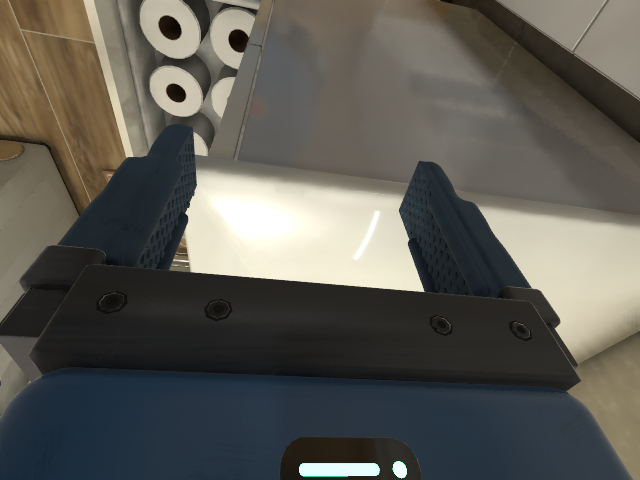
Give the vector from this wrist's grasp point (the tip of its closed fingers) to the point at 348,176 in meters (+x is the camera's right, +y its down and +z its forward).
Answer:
(0.024, -0.010, 0.063)

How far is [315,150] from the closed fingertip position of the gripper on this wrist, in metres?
0.100

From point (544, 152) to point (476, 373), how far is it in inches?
12.89

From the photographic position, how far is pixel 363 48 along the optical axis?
16.40 inches

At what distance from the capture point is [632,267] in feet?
0.887

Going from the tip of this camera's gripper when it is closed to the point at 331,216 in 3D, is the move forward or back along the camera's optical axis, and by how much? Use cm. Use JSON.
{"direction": "forward", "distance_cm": 6.9}

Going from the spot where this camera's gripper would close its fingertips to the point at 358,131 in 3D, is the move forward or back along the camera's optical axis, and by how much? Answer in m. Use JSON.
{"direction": "forward", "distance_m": 0.124}

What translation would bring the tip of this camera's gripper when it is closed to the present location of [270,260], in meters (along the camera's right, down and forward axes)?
(-0.031, 0.045, 0.100)

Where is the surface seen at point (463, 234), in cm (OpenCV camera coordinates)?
(4.7, -0.2, 11.1)

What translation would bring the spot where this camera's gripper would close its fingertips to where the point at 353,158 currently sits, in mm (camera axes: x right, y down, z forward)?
(30, -30, 96)

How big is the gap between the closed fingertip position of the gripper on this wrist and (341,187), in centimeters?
5.8

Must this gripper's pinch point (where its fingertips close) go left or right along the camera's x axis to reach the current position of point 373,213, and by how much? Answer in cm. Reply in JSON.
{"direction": "right", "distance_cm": 4.0}

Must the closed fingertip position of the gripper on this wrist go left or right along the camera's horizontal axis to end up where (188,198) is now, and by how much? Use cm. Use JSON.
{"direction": "left", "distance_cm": 4.7}

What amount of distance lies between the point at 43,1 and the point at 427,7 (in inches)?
36.02

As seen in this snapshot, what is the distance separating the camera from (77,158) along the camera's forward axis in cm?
116.0

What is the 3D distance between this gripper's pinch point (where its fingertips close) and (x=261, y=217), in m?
0.076

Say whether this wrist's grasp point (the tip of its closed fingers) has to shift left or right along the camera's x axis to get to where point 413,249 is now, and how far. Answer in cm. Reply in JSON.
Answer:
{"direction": "right", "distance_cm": 4.4}

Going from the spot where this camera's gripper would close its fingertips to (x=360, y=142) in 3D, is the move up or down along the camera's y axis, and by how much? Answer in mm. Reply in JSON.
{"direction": "up", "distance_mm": 46}

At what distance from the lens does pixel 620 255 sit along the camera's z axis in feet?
0.847

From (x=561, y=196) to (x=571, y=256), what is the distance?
0.156 feet
